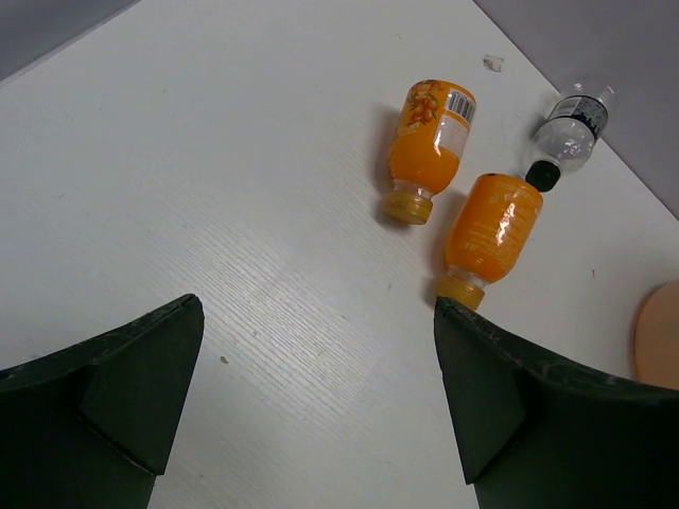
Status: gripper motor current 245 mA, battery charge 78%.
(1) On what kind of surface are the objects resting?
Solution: A flat, whitish surface
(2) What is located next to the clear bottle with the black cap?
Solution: A bottle of orange liquid with a yellow cap is next to the clear bottle.
(3) What lateral offset do the fingertips have to make up to be aligned with the orange bottles at pixel <430, 142>, in cm? Round it. Just the number. Use signs: + is right.
Solution: 9
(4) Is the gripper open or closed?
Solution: The gripper is open.
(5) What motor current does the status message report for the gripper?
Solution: 245 mA
